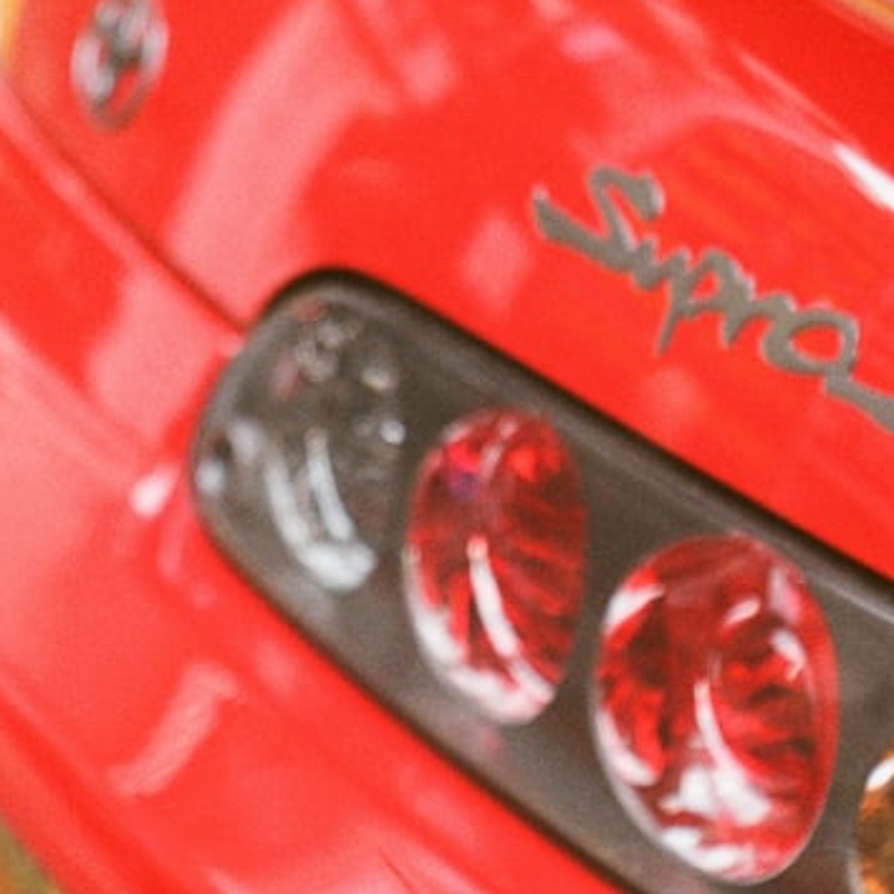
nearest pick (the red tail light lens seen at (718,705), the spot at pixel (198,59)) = red tail light lens seen at (718,705)
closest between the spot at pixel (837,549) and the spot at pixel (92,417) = spot at pixel (837,549)
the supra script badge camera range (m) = 1.4
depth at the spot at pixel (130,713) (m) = 1.5
